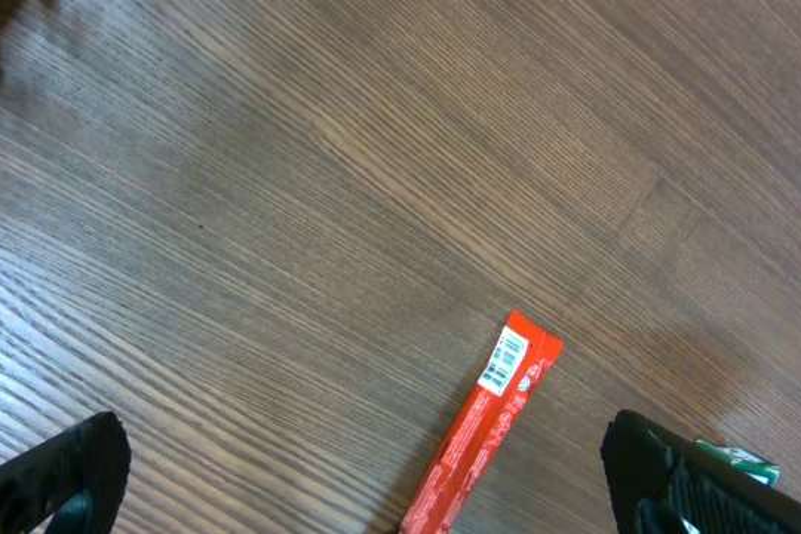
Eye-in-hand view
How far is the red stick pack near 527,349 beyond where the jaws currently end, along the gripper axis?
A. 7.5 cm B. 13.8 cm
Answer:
B
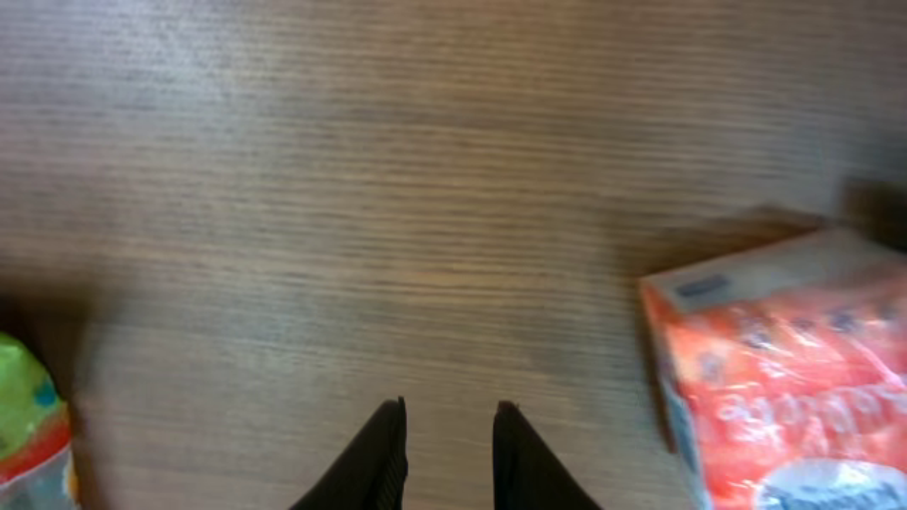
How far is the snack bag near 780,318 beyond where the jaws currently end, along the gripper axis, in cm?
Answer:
1.6 cm.
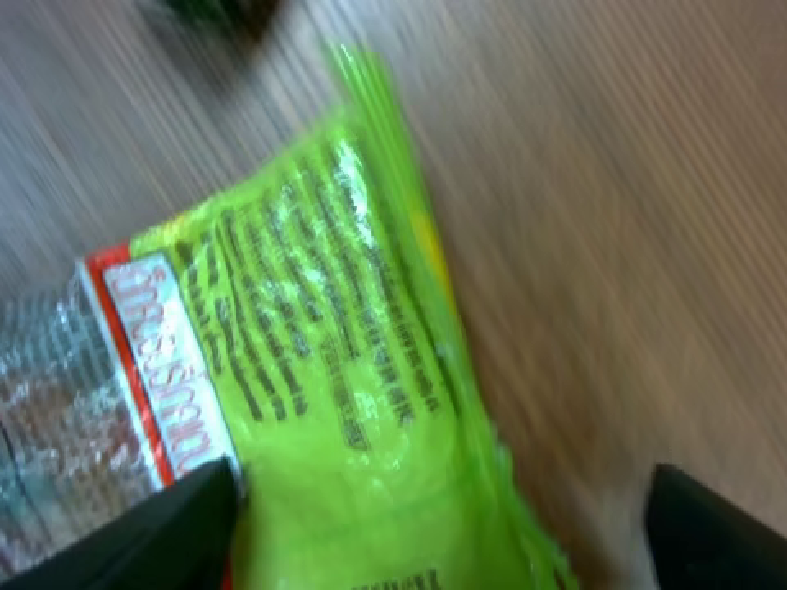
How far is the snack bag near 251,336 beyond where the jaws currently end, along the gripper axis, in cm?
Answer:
0.9 cm.
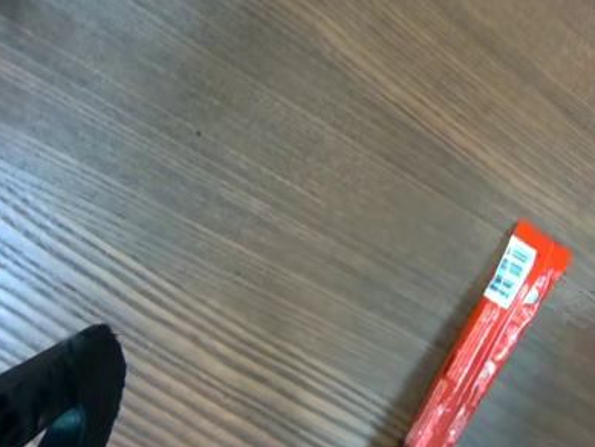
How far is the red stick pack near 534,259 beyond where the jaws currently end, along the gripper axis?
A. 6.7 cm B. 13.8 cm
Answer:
B
